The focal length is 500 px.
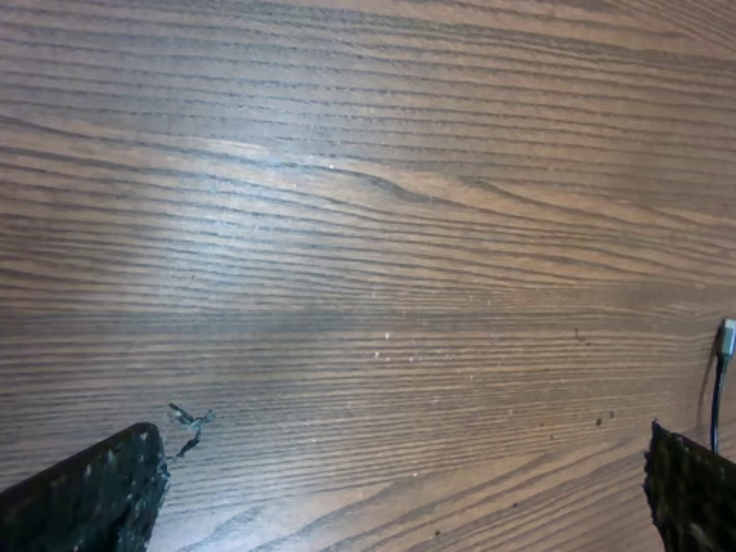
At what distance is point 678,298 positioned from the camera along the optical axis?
0.344 meters

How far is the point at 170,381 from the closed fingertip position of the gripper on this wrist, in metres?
0.153

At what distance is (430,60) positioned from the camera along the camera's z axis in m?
0.250

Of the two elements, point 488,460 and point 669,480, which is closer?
point 669,480

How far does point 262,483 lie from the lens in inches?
9.33

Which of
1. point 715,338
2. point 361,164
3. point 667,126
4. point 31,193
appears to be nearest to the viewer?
point 31,193

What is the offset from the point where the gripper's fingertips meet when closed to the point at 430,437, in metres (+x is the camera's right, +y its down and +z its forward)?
(0.027, 0.055, 0.176)

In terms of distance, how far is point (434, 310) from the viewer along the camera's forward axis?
0.868 feet

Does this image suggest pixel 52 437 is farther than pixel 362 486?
No

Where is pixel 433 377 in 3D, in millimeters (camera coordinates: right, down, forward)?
(36, 55, 268)

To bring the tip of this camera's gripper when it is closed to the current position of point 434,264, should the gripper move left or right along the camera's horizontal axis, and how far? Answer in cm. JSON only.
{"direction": "right", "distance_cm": 2.8}

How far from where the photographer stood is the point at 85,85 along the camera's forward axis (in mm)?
197

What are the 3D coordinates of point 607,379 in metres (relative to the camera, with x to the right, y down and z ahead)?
(0.162, 0.070, 0.322)

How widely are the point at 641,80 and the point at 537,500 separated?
280mm

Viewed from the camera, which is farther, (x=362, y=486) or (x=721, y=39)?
(x=721, y=39)

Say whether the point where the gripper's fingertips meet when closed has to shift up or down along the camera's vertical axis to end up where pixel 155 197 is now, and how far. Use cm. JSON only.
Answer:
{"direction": "up", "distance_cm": 6.6}

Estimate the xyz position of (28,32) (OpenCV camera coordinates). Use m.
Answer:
(-0.121, -0.087, 0.189)

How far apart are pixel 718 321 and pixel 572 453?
0.170 m

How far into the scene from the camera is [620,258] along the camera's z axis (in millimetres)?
316

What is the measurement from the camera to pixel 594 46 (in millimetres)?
292

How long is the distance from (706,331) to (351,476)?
0.967ft

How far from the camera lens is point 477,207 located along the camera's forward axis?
269 mm

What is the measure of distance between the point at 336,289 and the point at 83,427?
117 millimetres

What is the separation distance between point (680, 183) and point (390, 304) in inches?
9.38

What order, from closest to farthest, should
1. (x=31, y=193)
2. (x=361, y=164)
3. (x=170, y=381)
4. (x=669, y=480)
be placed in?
(x=669, y=480), (x=31, y=193), (x=170, y=381), (x=361, y=164)

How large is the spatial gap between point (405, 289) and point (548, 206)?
105 millimetres

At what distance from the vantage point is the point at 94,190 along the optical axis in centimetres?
20.1
